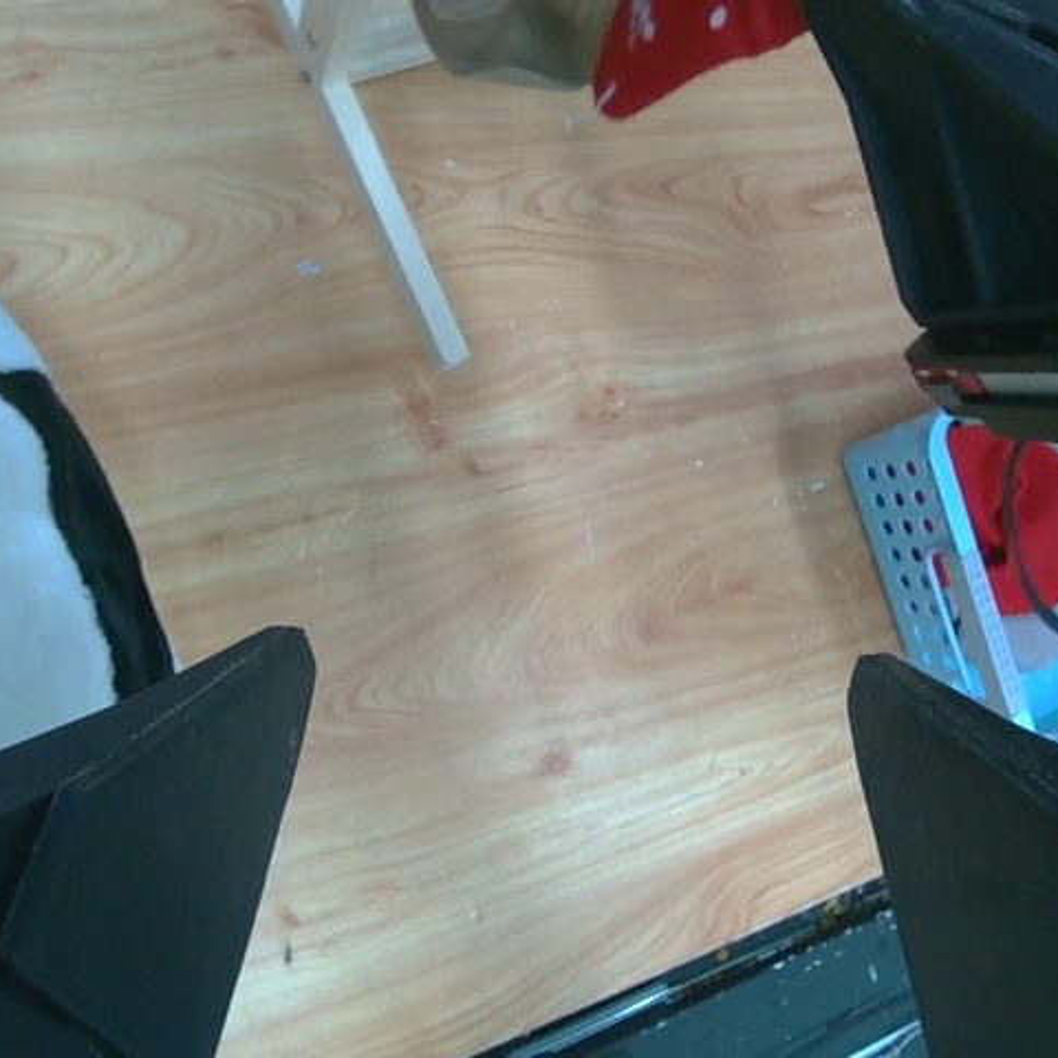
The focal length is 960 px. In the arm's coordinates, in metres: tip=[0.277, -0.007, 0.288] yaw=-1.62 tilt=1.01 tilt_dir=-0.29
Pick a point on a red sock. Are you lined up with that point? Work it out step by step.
Red sock: at (673, 45)
Where the gripper would land if lowered vertically: (350, 632)
Error right in the picture ≈ 0.048 m
Error up in the picture ≈ 0.152 m
Picture right, in the arm's axes = (cos(yaw), sin(yaw)) = (cos(-1.62), sin(-1.62)) = (-0.049, -0.999)
Picture up, in the arm's axes = (-sin(yaw), cos(yaw)) = (0.999, -0.049)
Move = error right · picture right + error up · picture up = 0.048 · (-0.049, -0.999) + 0.152 · (0.999, -0.049) = (0.149, -0.055) m
Target = tip + move = (0.277, -0.007) + (0.149, -0.055) = (0.426, -0.062) m
Distance to move = √(0.149² + (-0.055)²) = 0.159 m
Lined up (within 0.02 m)? 0.159 ≥ 0.02, so no
